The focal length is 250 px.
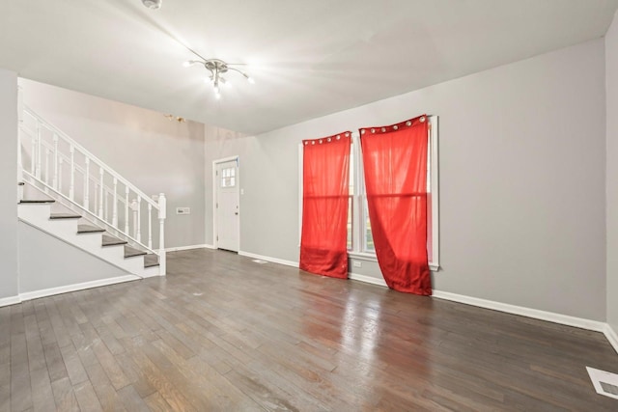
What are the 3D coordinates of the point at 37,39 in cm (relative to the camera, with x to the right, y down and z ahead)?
(-241, -148, 224)

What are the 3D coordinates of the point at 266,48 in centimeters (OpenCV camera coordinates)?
(-39, -147, 237)

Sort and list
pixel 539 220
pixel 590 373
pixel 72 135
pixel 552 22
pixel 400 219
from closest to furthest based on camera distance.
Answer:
pixel 590 373 → pixel 552 22 → pixel 539 220 → pixel 400 219 → pixel 72 135

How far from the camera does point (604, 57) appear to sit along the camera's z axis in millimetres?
2191

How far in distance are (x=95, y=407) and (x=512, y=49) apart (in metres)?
4.11

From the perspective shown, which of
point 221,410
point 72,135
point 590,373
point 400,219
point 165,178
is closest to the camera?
point 221,410

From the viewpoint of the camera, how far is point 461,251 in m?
2.90

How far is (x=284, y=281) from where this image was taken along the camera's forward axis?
371 centimetres

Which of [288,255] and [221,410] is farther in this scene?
[288,255]

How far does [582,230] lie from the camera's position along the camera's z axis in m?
2.28

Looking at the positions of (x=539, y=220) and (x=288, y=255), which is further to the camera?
(x=288, y=255)

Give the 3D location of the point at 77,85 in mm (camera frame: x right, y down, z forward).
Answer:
(-2801, -1462, 3066)

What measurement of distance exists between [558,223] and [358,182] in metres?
2.19

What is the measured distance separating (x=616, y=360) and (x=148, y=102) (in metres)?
5.42

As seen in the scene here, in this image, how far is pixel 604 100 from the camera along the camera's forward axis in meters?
2.19

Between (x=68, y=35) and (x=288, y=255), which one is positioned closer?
(x=68, y=35)

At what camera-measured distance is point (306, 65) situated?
2645 mm

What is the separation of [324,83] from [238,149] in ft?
10.5

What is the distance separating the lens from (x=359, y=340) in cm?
209

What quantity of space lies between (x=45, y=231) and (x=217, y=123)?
2767 mm

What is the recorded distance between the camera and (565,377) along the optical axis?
5.35 ft

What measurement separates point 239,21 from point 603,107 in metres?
3.17

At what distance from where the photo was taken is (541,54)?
2453mm
